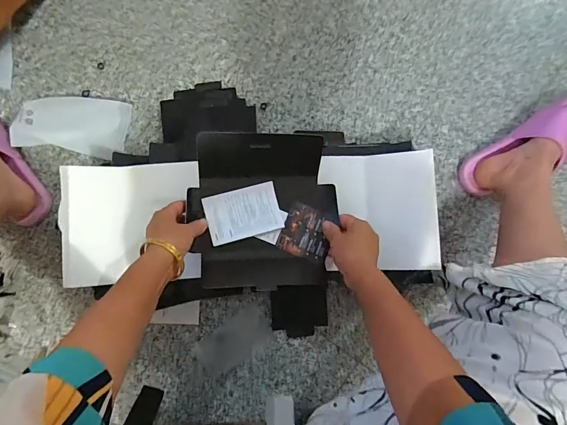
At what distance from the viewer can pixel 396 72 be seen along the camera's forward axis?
2.229 ft

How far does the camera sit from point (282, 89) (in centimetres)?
65.7

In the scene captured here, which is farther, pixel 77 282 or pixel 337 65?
pixel 337 65

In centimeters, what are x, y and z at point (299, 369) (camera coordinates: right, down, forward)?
(2.7, 27.5, 63.7)

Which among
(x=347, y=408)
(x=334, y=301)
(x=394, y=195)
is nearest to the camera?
(x=347, y=408)

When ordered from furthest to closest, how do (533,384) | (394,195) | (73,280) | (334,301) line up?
(334,301) > (394,195) > (73,280) > (533,384)

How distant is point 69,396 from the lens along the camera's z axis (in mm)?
251

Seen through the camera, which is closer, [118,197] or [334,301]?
[118,197]

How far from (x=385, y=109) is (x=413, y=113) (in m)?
0.049

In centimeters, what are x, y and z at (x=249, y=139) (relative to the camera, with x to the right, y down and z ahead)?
(-4.9, -10.4, 51.4)

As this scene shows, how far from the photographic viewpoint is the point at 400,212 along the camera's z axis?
1.882ft

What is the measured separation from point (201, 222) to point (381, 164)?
11.54 inches

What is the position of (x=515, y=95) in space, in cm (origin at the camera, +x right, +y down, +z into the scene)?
(42.0, -21.3, 69.3)

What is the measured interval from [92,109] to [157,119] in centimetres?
10.7

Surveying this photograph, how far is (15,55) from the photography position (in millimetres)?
615

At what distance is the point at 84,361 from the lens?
28.0 centimetres

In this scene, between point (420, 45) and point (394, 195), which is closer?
point (394, 195)

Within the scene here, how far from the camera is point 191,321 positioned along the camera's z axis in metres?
0.620

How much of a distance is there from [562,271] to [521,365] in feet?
0.483

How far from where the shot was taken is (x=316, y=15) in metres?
0.670

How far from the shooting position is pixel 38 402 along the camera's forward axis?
23.5 cm

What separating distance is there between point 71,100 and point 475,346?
685 mm

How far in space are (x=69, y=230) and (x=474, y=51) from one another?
0.755m
